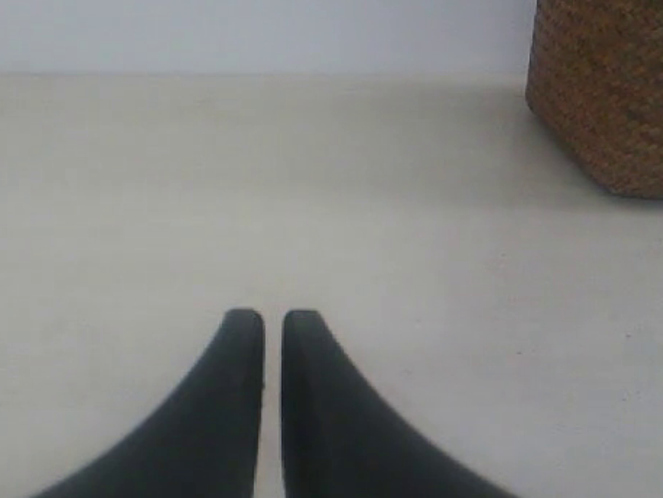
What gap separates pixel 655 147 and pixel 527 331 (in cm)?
16.5

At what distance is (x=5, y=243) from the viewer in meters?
0.436

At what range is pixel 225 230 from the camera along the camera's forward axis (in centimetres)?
45.7

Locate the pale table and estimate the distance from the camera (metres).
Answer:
(41, 199), 0.475 metres

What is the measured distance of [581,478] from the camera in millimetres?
325

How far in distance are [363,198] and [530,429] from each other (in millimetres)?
201

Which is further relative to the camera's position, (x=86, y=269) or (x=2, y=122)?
(x=2, y=122)

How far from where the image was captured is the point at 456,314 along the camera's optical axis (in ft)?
1.324

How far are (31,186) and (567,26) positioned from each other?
1.252 feet

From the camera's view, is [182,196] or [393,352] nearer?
[393,352]

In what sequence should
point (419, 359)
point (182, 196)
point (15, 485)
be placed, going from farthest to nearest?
1. point (182, 196)
2. point (419, 359)
3. point (15, 485)

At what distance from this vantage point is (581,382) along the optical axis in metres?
0.369

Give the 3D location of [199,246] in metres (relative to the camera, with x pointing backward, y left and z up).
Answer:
(-0.442, 0.082, 0.002)

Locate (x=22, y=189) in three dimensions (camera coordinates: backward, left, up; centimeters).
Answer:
(-48.4, 21.5, 4.1)

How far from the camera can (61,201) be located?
18.69 inches

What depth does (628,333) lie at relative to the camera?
399 mm

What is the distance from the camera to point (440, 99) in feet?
2.020

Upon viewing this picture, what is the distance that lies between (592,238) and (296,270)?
7.49 inches
